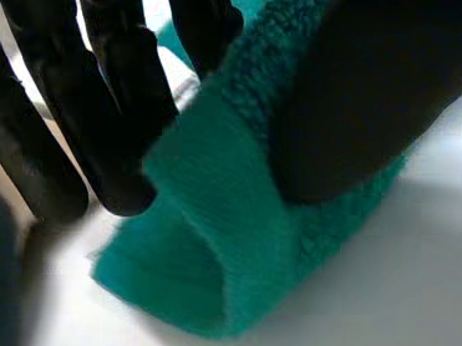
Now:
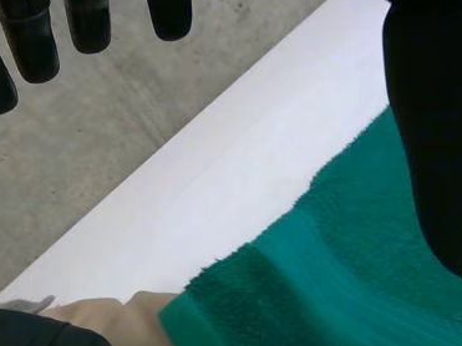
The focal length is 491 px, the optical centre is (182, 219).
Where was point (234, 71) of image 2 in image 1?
out of view
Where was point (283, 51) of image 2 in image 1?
out of view
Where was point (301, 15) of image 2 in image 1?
out of view
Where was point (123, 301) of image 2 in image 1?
hidden
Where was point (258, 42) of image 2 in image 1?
out of view
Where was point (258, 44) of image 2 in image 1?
out of view
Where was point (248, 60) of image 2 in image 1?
out of view
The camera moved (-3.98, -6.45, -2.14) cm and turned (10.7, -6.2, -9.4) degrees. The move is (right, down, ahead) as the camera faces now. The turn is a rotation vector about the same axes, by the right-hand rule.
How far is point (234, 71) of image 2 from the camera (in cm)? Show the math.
Match in image 1: out of view, so can't triangulate
Depth by eye ≈ 70.3 cm
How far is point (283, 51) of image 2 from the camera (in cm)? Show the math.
Match in image 1: out of view, so can't triangulate
Depth by eye ≈ 67.6 cm
